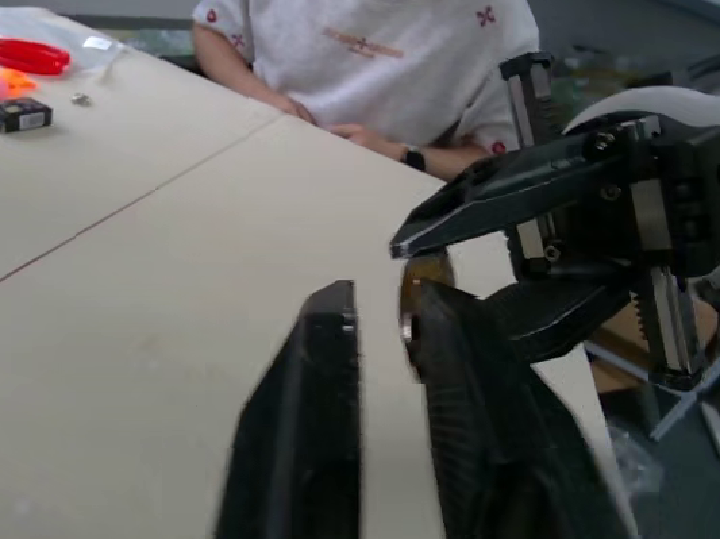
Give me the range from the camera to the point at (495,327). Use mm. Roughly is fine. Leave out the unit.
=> 80
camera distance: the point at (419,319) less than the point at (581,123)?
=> Yes.
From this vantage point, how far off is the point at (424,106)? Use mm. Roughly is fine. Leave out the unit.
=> 799
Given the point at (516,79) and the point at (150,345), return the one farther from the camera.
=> point at (150,345)
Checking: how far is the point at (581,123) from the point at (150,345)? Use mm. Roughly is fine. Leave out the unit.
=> 210
